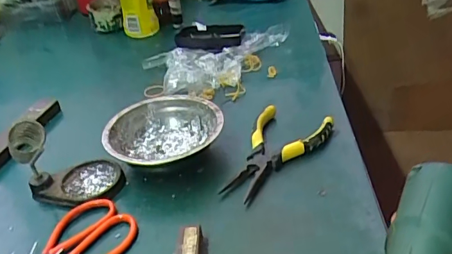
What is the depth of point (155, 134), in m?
0.464
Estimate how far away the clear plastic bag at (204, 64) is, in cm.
60.6
